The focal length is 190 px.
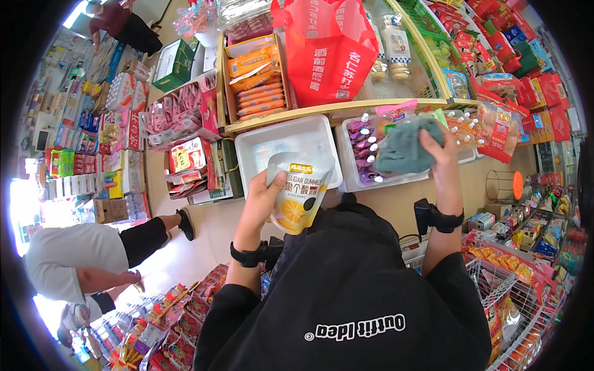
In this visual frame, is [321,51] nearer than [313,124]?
Yes

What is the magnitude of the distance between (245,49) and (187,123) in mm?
347

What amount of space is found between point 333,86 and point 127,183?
1651 millimetres

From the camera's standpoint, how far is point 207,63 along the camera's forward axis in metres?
0.67

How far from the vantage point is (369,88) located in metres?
0.59

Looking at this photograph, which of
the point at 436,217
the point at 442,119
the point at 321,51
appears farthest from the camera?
the point at 442,119

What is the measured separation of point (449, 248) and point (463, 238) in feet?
3.04

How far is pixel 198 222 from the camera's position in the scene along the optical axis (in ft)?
4.27

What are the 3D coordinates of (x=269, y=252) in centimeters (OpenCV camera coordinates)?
(-6.4, 13.1, 34.4)

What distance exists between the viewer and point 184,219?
4.163 feet

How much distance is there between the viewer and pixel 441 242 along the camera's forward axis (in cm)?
28.0

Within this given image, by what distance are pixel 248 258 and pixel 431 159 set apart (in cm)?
35.2

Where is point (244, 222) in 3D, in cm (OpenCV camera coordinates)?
(-10.0, 6.6, 30.8)

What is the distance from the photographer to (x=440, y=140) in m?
0.23

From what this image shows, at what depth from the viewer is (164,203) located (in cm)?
126.4

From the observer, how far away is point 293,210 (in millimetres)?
350

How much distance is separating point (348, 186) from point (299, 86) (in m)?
0.39

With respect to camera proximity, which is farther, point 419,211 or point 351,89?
point 351,89

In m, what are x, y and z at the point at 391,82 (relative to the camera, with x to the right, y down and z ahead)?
(0.385, -0.446, 0.682)

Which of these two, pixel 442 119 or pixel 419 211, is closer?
pixel 419 211

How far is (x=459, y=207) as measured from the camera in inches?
9.80

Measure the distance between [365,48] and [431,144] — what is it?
264mm

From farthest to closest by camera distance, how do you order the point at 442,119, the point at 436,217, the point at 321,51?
1. the point at 442,119
2. the point at 321,51
3. the point at 436,217
